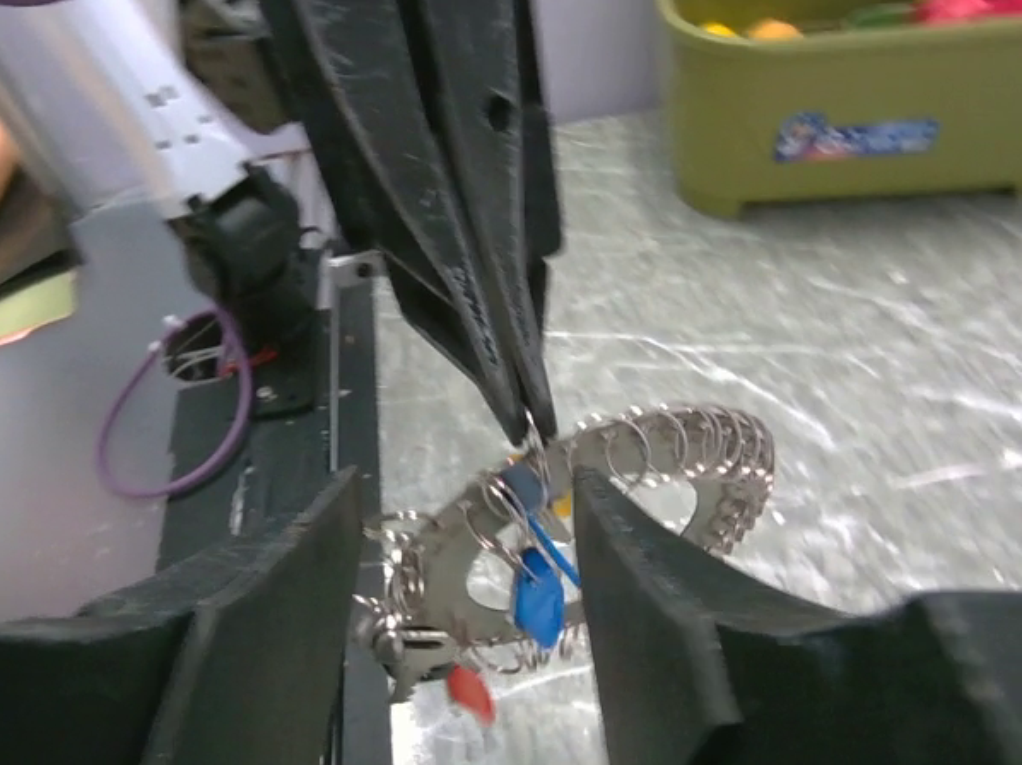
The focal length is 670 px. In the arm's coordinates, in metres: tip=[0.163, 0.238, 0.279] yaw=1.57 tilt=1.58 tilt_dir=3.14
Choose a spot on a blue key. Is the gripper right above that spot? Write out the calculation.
Blue key: pixel (535, 591)
Going straight down, the gripper lands at: (538, 763)
Error right in the image: about 0.013 m
Error up in the image: about -0.005 m (measured in the arm's xy plane; from this camera angle, the point appears above the landing spot)
Image right, in the arm's axes = (cos(yaw), sin(yaw)) = (cos(1.57), sin(1.57)) = (0.001, 1.000)
Image up, in the arm's axes = (-sin(yaw), cos(yaw)) = (-1.000, 0.001)
Move = error right * image right + error up * image up = 0.013 * (0.001, 1.000) + (-0.005) * (-1.000, 0.001) = (0.005, 0.013) m
New position = tip + move = (0.163, 0.238) + (0.005, 0.013) = (0.168, 0.251) m
Distance to move = sqrt(0.005^2 + 0.013^2) = 0.014 m
Lined up (within 0.02 m)? 0.014 < 0.02, so yes
